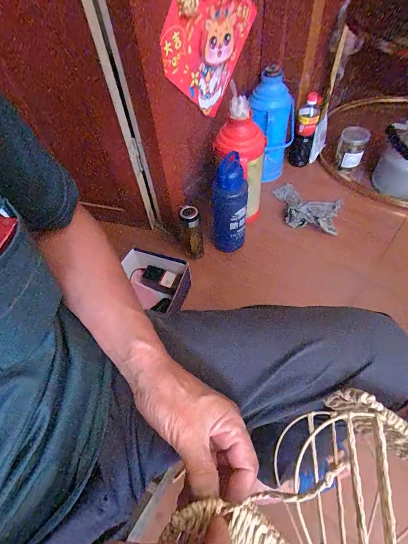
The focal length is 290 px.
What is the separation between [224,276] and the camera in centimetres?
100.8

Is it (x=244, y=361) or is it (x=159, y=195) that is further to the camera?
(x=159, y=195)

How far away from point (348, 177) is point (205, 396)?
3.513 ft

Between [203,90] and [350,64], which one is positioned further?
[350,64]

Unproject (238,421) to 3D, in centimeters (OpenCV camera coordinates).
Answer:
(3.3, 14.2, 27.9)

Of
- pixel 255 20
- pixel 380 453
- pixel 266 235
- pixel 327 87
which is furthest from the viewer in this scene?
pixel 327 87

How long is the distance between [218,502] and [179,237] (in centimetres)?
83.6

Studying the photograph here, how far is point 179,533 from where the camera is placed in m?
0.234

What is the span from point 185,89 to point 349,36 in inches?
20.76

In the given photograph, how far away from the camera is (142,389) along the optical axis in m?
0.282

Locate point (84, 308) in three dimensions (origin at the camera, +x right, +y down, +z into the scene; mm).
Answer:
(-130, 40, 320)

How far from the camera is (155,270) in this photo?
888 millimetres

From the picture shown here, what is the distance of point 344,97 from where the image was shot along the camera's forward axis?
1.296 metres

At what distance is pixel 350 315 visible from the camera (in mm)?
325

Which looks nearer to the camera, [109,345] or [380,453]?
[380,453]

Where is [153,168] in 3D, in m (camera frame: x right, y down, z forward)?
(-0.146, -0.303, 0.857)

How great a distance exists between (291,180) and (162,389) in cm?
106.4

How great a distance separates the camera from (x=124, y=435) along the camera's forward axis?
0.324 meters

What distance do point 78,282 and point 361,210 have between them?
0.992m

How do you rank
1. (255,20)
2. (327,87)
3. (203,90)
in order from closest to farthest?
(255,20) < (203,90) < (327,87)

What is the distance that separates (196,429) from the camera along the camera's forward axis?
0.261 m

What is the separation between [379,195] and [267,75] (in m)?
0.552

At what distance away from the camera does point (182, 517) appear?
0.781 feet
